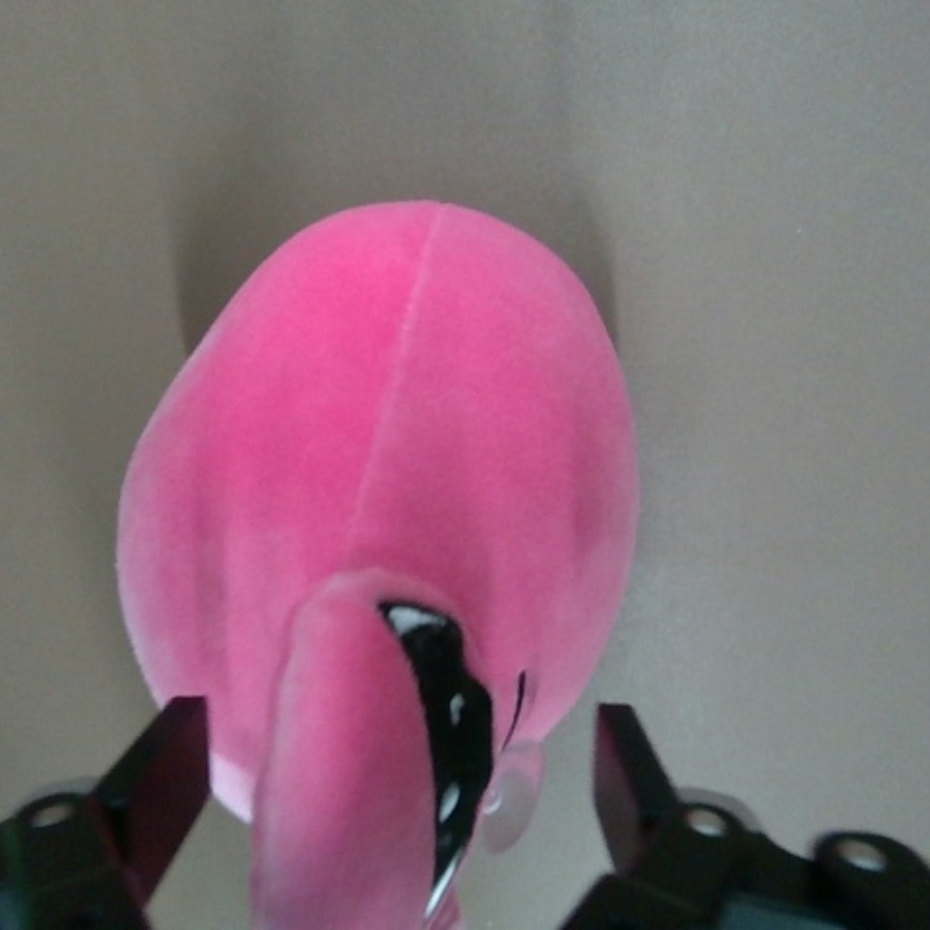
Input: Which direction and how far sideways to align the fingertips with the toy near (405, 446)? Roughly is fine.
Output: Right 2mm.
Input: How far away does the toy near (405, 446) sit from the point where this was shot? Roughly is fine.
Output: About 142mm.
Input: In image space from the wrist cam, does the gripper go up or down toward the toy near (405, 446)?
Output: Up.
